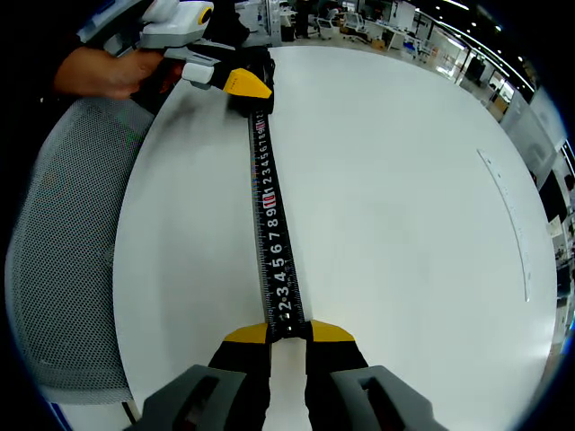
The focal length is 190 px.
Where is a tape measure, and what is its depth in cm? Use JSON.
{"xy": [278, 277], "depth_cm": 11.7}
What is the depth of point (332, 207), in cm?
15.5
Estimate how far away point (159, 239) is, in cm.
15.2
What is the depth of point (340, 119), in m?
0.191
